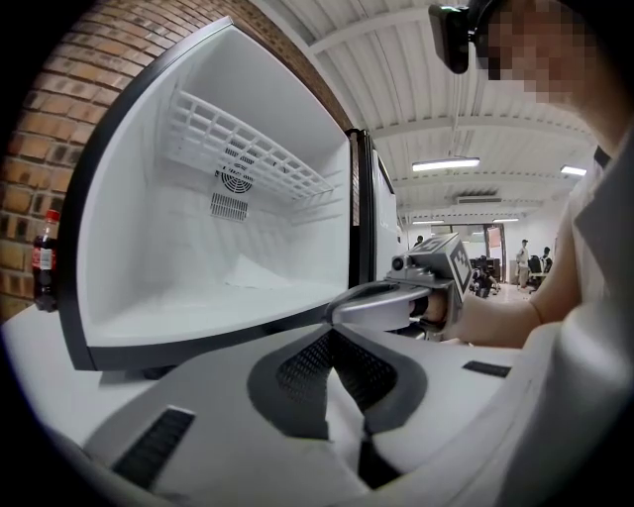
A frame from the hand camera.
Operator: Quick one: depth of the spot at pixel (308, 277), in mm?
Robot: 390 mm.
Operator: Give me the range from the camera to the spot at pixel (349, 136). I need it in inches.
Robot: 14.4 in.
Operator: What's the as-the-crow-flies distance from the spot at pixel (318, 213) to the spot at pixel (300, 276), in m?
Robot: 0.180 m.
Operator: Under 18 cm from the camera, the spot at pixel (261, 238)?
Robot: No.
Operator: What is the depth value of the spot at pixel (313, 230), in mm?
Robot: 400 mm.
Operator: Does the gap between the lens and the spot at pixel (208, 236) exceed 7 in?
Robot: Yes.
